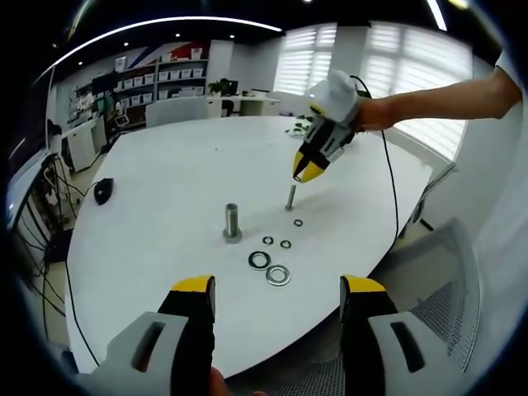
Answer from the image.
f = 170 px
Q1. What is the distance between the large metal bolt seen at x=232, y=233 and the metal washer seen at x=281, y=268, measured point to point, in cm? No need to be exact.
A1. Around 10 centimetres

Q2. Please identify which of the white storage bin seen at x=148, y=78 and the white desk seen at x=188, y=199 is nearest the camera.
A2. The white desk

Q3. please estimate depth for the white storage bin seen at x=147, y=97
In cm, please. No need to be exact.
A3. Around 271 centimetres

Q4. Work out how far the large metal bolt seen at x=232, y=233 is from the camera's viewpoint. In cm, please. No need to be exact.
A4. Around 28 centimetres

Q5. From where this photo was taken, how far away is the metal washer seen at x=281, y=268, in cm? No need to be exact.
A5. Around 26 centimetres

